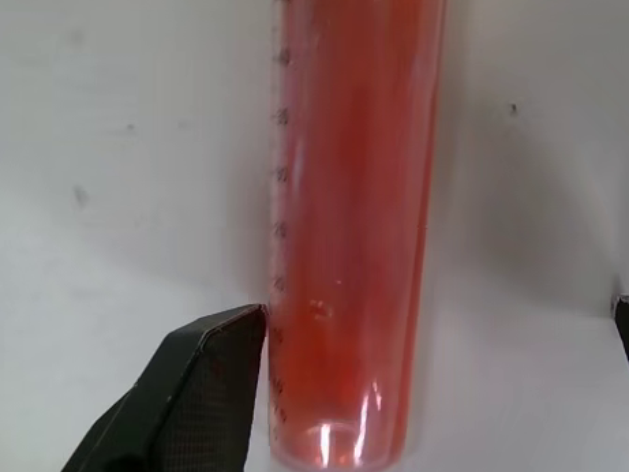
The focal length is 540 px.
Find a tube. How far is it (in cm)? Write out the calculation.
Location: (355, 213)
Endpoints: (272, 212), (426, 225)
Apparent size = √((426 - 272)² + (225 - 212)²) = 155 px
Physical size ≈ 2.6 cm
Distance = focal length × physical size / apparent size = 540 × 2.6 / 155 = 9.1 cm
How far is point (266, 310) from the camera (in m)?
0.101
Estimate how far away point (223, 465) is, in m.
0.080
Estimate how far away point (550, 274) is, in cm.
10.4
